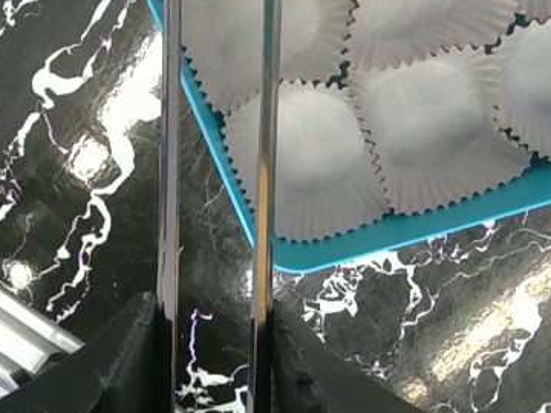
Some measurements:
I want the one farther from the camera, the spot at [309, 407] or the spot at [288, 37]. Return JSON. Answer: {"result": "spot at [288, 37]"}
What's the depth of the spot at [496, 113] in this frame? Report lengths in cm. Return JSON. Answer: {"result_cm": 24.9}
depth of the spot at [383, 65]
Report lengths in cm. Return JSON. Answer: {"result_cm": 23.9}
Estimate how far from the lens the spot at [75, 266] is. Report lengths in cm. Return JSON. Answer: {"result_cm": 32.2}
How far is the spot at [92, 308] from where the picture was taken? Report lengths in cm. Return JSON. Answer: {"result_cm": 33.2}
